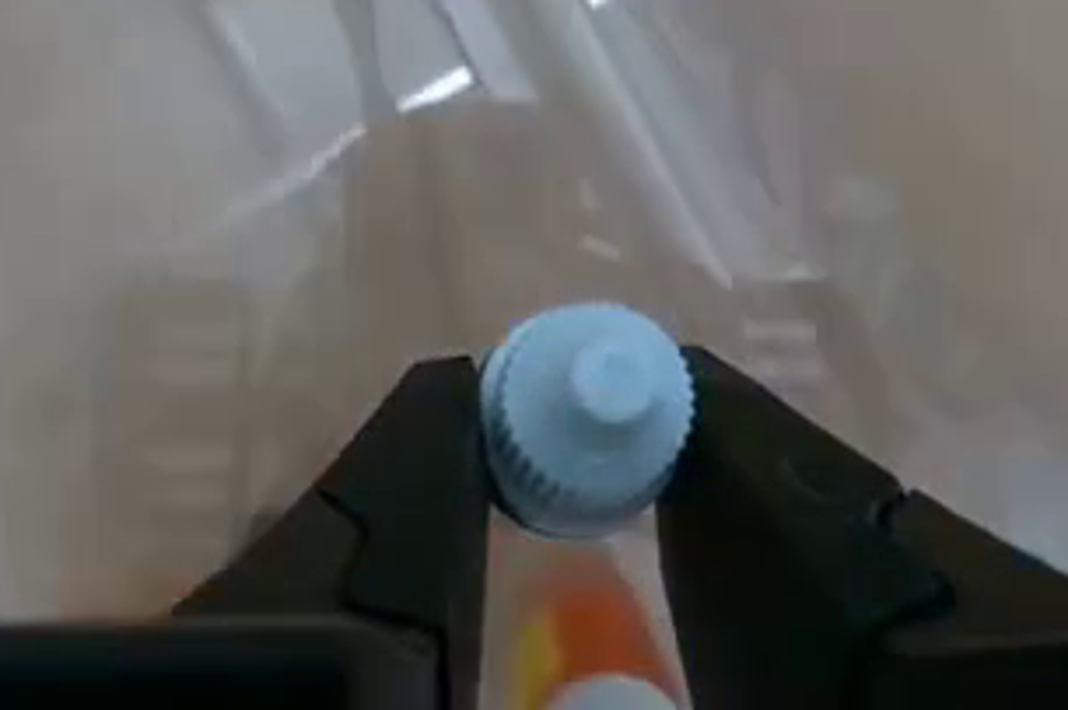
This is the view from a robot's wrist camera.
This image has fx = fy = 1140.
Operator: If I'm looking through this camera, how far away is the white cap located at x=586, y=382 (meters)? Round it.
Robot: around 0.08 m
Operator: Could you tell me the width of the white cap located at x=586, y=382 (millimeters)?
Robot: around 16 mm
